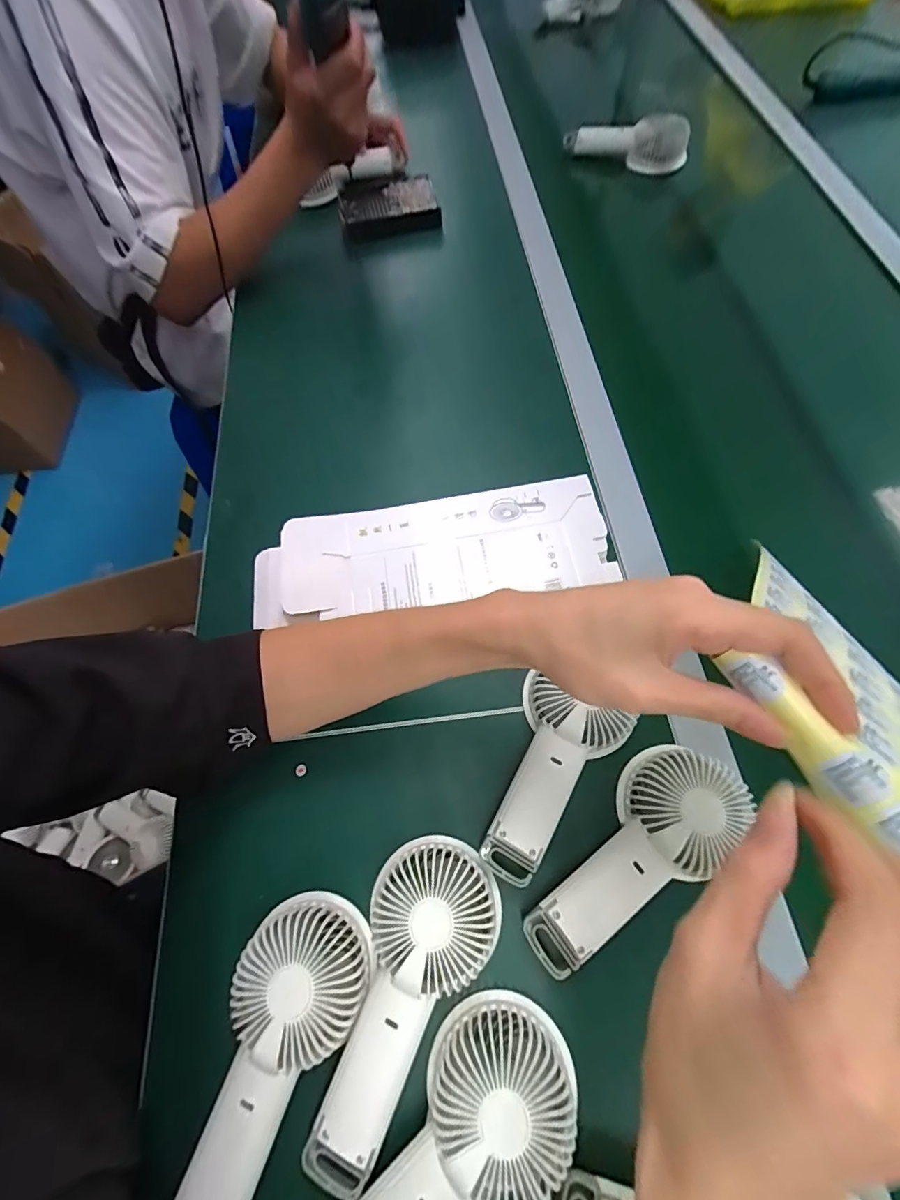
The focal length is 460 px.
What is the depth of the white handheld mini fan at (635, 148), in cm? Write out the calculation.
Edges: (563, 146), (690, 137)
Actual span ≈ 19.2 cm
Span in the image = sqrt((690 - 563)^2 + (146 - 137)^2) = 127 px
Depth = focal length * actual span / span in the image = 460 * 19.2 / 127 = 69.5 cm
